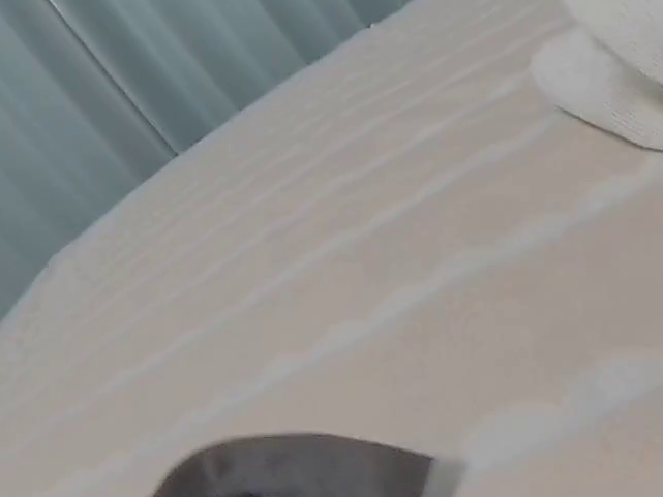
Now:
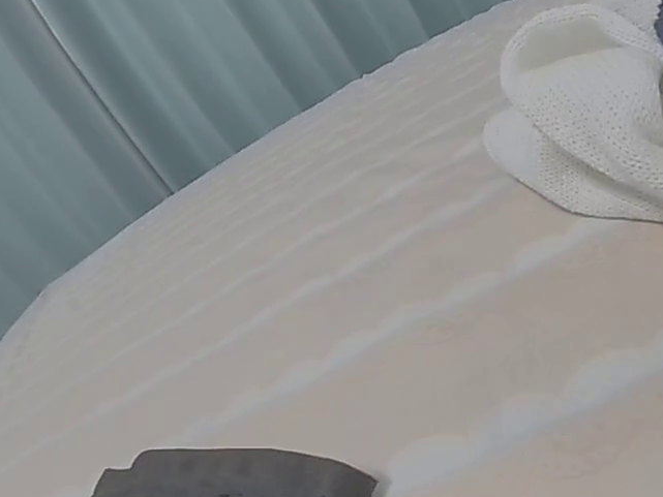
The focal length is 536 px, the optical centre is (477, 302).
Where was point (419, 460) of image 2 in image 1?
[502, 433]
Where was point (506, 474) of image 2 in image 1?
[616, 446]
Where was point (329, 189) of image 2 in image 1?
[350, 137]
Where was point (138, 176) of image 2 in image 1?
[141, 138]
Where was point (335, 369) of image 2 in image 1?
[383, 328]
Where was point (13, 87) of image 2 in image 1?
[9, 56]
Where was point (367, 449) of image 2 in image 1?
[434, 425]
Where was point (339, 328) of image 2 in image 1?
[382, 282]
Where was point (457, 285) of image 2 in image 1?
[519, 230]
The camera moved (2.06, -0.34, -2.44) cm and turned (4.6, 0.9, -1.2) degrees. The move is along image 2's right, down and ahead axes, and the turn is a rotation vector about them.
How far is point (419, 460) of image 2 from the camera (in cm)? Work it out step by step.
Match in image 1: (502, 433)
Lens distortion: small
With the camera's turn undone = (502, 433) rotated by (-4.6, -0.9, 1.2) degrees = (491, 480)
Shift in x = 491 - 419 = 72 px
Pixels from centre = 491 - 477 = 14 px
Depth = (focal length * move right - pixels from centre * move ahead) / shift = (536 * 2.06 - 14 * (-2.44)) / 72 = (1104.16 - (-34.16)) / 72 = 1138.32 / 72 = 15.8 cm
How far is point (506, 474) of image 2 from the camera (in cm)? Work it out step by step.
Match in image 1: (616, 446)
Lens distortion: small
With the camera's turn undone = (616, 446) rotated by (-4.6, -0.9, 1.2) degrees = (607, 495)
Shift in x = 607 - 506 = 101 px
Pixels from centre = 607 - 477 = 130 px
Depth = (focal length * move right - pixels from centre * move ahead) / shift = (536 * 2.06 - 130 * (-2.44)) / 101 = (1104.16 - (-317.2)) / 101 = 1421.36 / 101 = 14.1 cm
